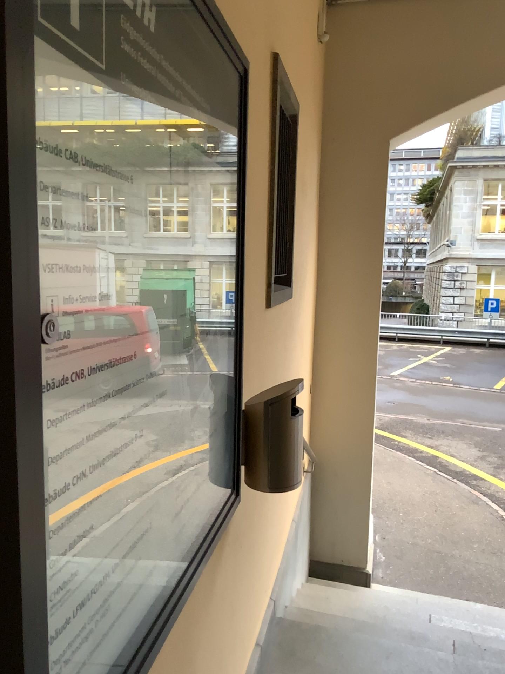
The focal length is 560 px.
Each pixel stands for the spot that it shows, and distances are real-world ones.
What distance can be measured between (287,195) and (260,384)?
1107 mm

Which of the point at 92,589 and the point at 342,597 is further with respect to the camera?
the point at 342,597

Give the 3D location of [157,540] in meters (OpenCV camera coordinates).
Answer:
(-0.16, 0.36, 0.95)

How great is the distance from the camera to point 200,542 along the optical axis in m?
1.18

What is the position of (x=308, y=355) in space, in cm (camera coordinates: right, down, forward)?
(34, 15, 332)

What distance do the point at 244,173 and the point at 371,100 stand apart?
2.48m

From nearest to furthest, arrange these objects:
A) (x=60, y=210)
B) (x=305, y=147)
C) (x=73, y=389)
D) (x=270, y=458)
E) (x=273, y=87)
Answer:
1. (x=60, y=210)
2. (x=73, y=389)
3. (x=270, y=458)
4. (x=273, y=87)
5. (x=305, y=147)

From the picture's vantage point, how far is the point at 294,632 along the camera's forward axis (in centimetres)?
238

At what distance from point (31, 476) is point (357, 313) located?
3.63 meters

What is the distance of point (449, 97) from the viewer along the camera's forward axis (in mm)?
3682

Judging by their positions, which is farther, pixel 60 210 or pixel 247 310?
pixel 247 310

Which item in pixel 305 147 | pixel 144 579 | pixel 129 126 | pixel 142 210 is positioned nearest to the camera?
pixel 129 126

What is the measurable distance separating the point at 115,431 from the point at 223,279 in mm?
616

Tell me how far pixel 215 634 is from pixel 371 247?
2947mm

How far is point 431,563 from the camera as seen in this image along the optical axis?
4.62m

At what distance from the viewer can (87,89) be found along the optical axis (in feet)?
2.19

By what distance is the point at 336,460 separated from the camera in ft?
13.6

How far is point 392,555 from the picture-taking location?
15.3 feet

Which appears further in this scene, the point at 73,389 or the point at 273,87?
the point at 273,87

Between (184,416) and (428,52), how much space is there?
354 centimetres

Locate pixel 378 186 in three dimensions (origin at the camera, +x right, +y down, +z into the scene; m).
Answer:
(0.89, -1.00, 3.91)

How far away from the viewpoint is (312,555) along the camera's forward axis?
13.7 feet

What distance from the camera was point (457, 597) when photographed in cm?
411
